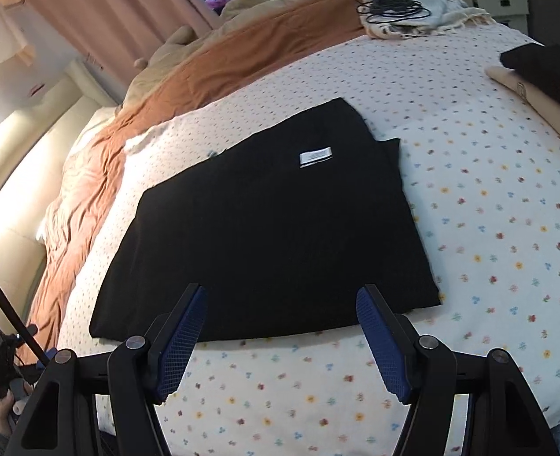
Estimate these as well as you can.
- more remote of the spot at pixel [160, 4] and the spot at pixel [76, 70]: the spot at pixel [76, 70]
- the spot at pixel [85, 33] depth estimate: 111 cm
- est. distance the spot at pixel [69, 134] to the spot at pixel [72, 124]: 9 cm
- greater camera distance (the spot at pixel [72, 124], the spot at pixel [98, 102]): the spot at pixel [98, 102]
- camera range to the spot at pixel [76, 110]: 136 cm
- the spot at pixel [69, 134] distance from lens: 128 cm
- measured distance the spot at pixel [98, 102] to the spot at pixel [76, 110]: 21 cm
